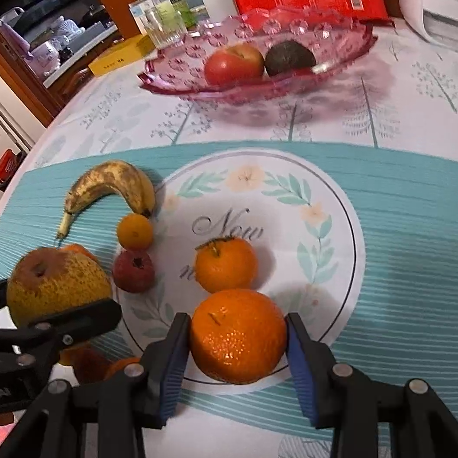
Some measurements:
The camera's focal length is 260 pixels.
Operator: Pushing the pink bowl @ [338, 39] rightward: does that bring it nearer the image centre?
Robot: no
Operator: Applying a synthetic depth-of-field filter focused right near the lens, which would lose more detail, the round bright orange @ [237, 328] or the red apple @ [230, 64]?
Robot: the red apple
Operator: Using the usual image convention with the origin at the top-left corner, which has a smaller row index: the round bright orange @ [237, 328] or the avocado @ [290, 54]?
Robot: the avocado
